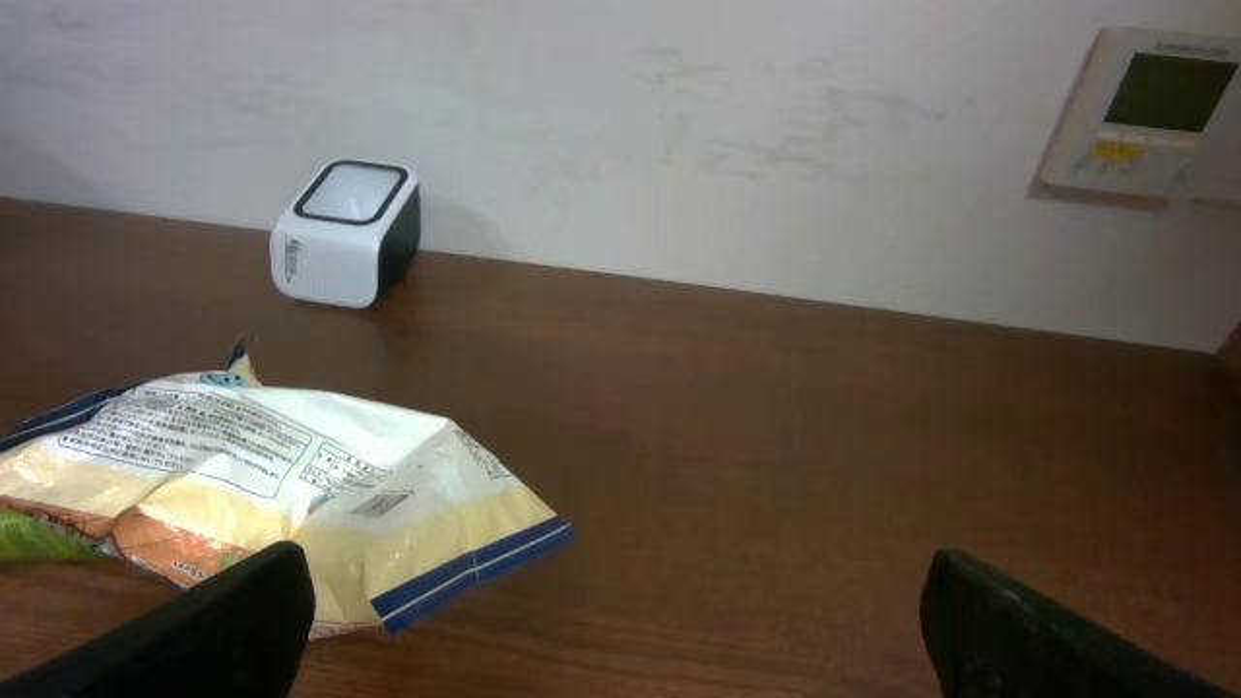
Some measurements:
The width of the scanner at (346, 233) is 11.9 centimeters.
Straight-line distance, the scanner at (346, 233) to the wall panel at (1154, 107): 65.8 centimeters.
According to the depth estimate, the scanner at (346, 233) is 49.3 centimeters from the camera.
